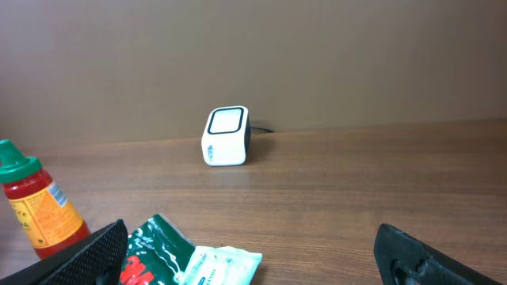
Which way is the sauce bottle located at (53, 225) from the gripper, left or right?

left

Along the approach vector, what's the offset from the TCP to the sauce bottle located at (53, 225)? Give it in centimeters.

16.9 centimetres

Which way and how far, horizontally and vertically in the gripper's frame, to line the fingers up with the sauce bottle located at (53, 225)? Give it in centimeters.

24.5 centimetres to the left, 15.3 centimetres down

